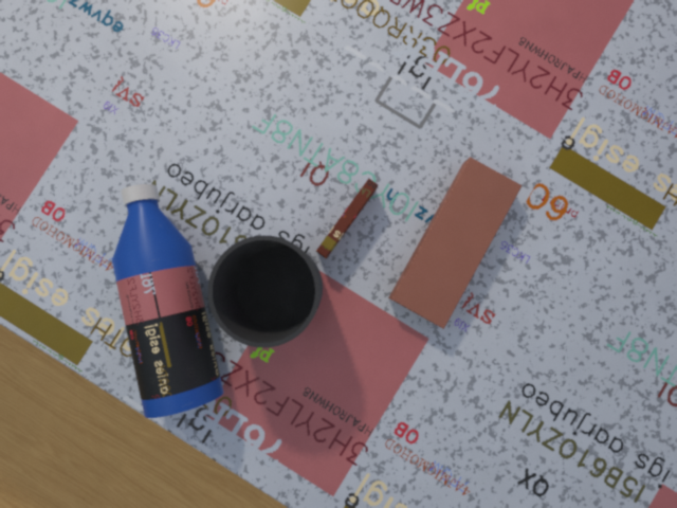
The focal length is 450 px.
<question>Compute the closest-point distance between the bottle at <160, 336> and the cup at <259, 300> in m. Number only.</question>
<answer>0.021</answer>
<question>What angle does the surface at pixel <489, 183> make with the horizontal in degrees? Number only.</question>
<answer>0</answer>
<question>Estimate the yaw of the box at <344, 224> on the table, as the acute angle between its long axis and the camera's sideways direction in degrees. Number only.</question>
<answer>54</answer>
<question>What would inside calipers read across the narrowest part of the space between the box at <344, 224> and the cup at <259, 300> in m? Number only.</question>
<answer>0.007</answer>
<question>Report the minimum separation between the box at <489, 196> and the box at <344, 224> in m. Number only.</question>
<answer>0.060</answer>
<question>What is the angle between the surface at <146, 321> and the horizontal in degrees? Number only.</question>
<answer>7</answer>
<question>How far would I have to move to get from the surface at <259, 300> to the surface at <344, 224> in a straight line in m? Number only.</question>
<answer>0.108</answer>
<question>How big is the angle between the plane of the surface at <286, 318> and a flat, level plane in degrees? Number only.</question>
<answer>0</answer>
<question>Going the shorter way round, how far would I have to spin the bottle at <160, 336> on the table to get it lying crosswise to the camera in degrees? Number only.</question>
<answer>77</answer>
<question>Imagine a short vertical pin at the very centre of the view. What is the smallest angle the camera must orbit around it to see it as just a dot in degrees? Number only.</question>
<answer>3</answer>
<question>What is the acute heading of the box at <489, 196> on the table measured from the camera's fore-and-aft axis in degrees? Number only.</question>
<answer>30</answer>
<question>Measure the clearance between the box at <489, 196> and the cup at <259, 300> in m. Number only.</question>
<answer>0.062</answer>
